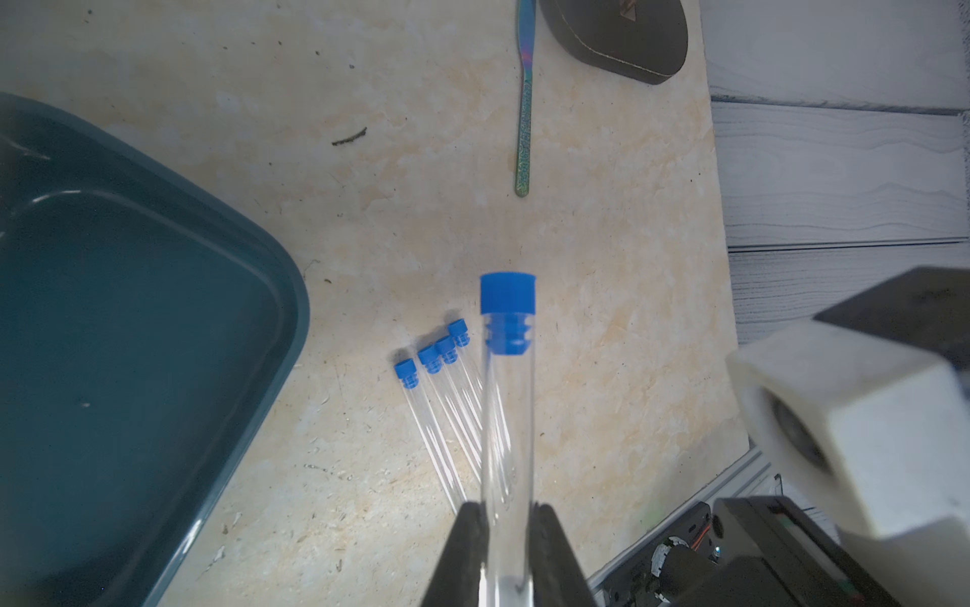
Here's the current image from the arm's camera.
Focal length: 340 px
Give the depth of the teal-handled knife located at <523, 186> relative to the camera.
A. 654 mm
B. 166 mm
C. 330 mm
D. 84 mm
C
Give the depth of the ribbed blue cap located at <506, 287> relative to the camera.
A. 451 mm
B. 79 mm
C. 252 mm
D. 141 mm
B
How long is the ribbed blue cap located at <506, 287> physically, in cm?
1.3 cm
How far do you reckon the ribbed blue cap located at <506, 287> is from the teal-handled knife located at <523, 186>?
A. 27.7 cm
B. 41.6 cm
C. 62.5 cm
A
